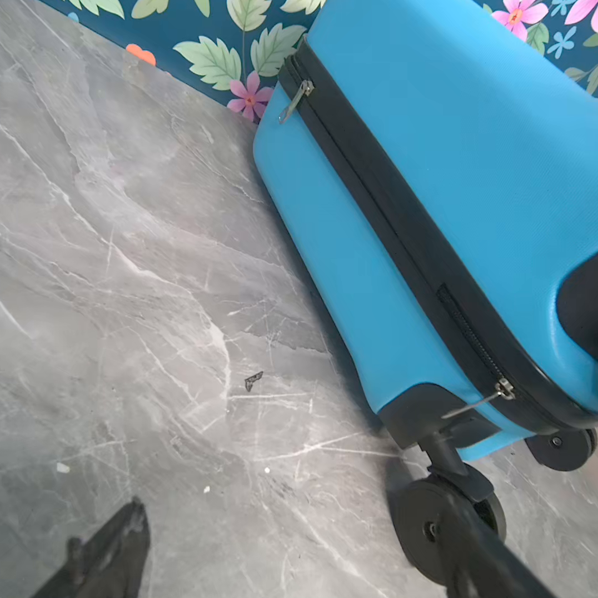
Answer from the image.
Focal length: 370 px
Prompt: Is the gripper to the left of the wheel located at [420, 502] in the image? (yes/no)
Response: Yes

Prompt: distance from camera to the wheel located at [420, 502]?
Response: 24.6cm

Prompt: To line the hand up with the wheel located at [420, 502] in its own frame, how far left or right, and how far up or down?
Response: 8.3cm right; 12.8cm down

